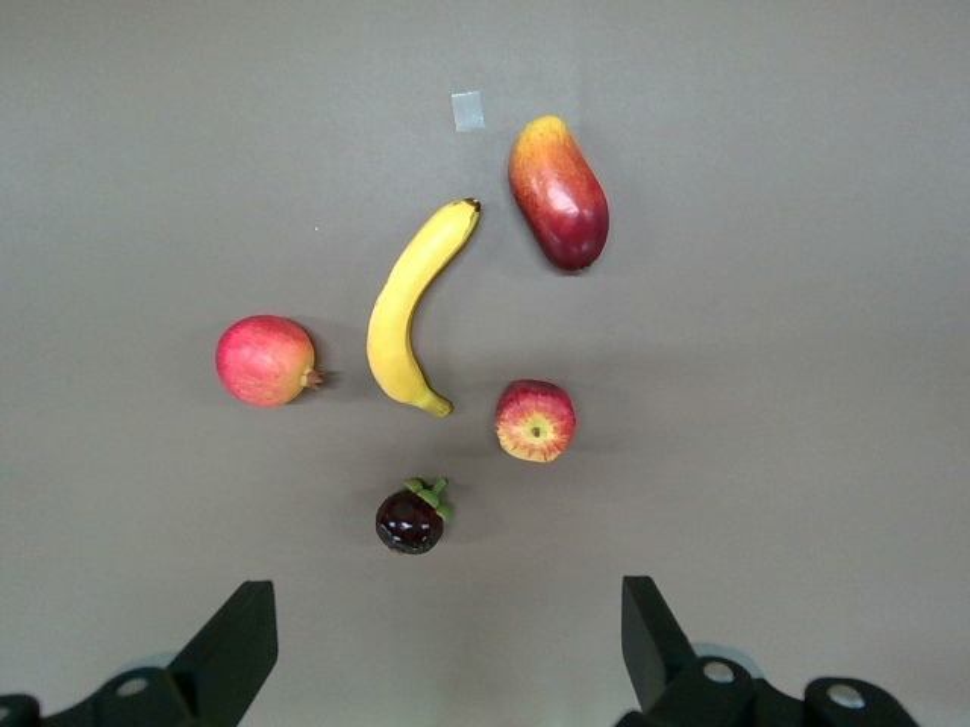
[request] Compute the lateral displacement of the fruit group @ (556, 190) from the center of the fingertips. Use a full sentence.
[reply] The side-to-side move that centers the gripper on the fruit group @ (556, 190) is 0.061 metres to the right.
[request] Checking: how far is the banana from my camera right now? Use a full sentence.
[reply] The range from the camera to the banana is 0.478 metres.
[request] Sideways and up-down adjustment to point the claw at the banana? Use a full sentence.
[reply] Lining the jaws up with the banana requires a translation of 0.028 metres to the left and 0.144 metres up.
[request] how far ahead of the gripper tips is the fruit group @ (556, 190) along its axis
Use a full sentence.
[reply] The gripper's remaining advance to be level with the fruit group @ (556, 190) is 0.301 metres.
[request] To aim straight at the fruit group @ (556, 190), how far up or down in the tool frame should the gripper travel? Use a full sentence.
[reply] In the end effector frame, the vertical misalignment between the approach axis and the fruit group @ (556, 190) is 0.174 metres up.
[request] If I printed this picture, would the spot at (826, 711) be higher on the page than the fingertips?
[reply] No.
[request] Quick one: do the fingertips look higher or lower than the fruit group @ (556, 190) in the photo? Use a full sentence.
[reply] In the photo, the fingertips appear lower than the fruit group @ (556, 190).
